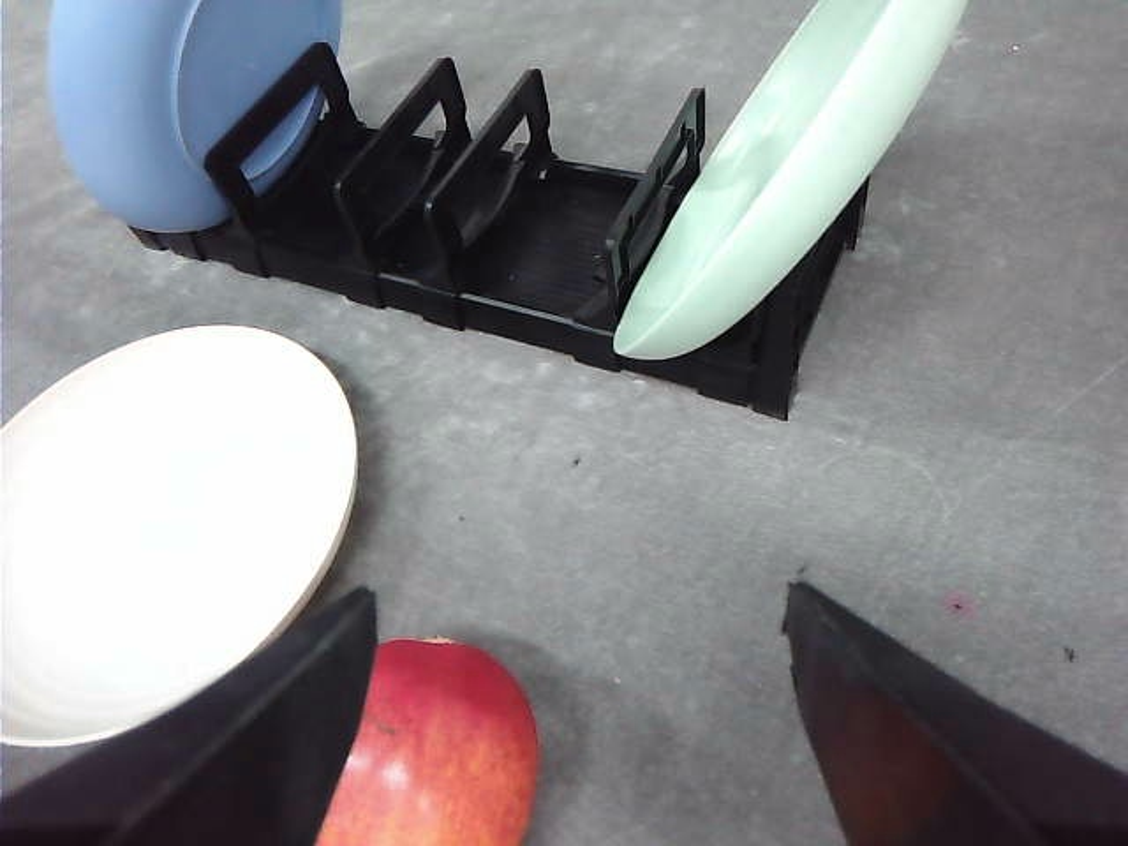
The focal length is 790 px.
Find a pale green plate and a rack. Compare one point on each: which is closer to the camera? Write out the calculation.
Pale green plate: pixel (836, 97), depth: about 21.4 cm
Rack: pixel (519, 256), depth: about 42.3 cm
Compare the depths: 21.4 < 42.3
Closer to the camera: pale green plate
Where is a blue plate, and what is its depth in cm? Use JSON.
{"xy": [154, 78], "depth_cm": 34.9}
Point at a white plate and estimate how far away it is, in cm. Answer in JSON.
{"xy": [182, 474], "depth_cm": 38.8}
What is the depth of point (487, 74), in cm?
53.5
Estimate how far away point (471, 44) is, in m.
0.558
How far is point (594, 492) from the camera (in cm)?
34.2
